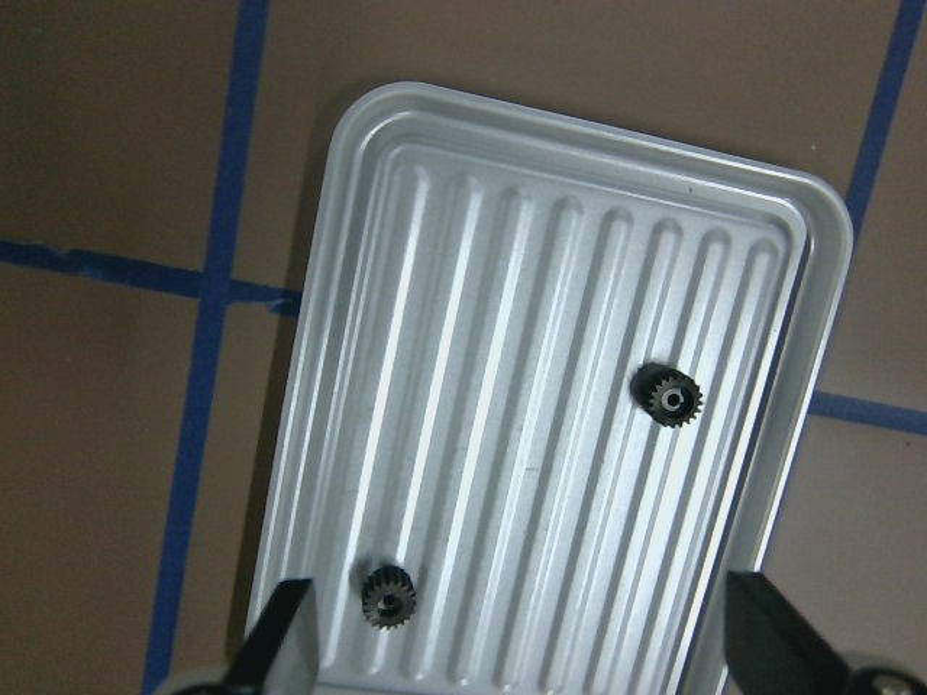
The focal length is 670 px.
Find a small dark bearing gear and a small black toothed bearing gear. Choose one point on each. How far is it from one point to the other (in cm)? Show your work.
Small dark bearing gear: pixel (387, 594), depth ≈ 26.2 cm
Small black toothed bearing gear: pixel (668, 394), depth ≈ 26.2 cm
Difference across the image ≈ 13.4 cm
Depth difference = 26.2 - 26.2 = 0.0 cm
Total distance = √(difference across the image² + depth difference²) = √(13.4² + 0.0²) = 13.4 cm
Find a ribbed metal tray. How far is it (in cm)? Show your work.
Location: (513, 254)
Edge pixels: (291, 369), (782, 480)
Apparent size = √((782 - 291)² + (480 - 369)²) = 503 px
Physical size ≈ 20.2 cm
Depth = focal length × physical size / apparent size = 670 × 20.2 / 503 = 26.9 cm
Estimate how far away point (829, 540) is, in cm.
29.2
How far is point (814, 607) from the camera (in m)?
0.297
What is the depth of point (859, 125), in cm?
26.0
